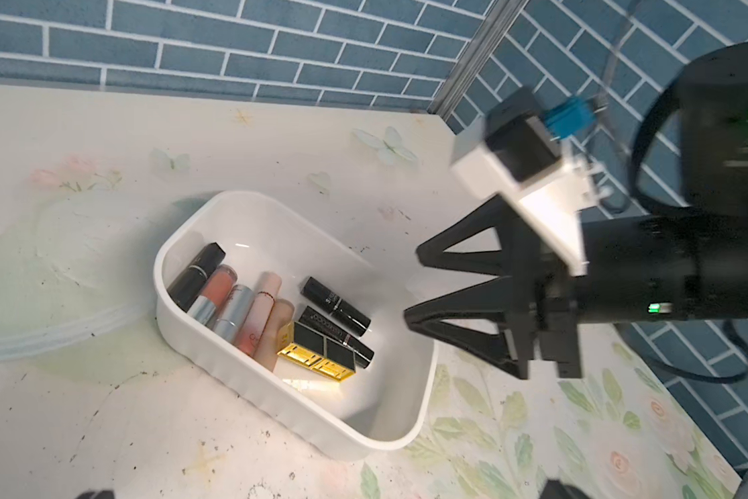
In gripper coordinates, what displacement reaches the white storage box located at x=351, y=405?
Right: 24 millimetres, then down: 226 millimetres, then forward: 244 millimetres.
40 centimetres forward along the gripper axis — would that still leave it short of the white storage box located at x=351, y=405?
No.
